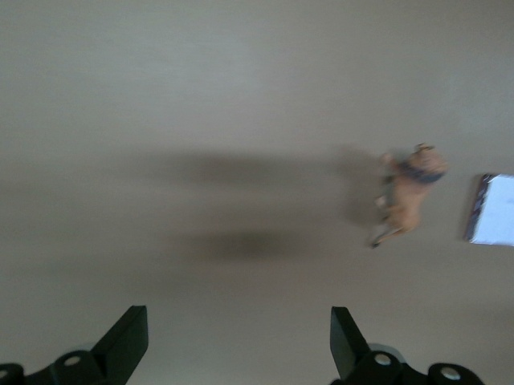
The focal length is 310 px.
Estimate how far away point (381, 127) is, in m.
0.340
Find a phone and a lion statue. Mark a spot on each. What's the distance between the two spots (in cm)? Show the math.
Phone: pixel (495, 209), depth: about 38.4 cm
Lion statue: pixel (410, 192), depth: about 31.0 cm
Gap across the image: about 14.4 cm
Depth gap = 38.4 - 31.0 = 7.4 cm
Total distance = sqrt(gap across the image^2 + depth gap^2) = sqrt(14.4^2 + 7.4^2) = 16.2 cm
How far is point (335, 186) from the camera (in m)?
0.351
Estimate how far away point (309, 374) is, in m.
0.417
